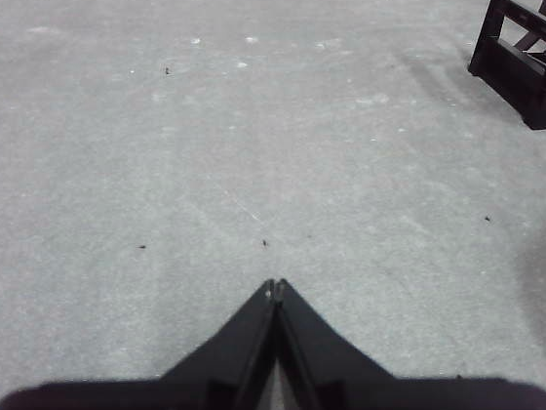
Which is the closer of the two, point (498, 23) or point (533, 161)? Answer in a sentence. Pretty sure it's point (533, 161).
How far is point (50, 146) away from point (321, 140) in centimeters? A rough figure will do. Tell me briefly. 21cm
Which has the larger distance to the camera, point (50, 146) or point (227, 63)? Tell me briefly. Point (227, 63).
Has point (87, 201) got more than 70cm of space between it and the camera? Nope.
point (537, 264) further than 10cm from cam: Yep.
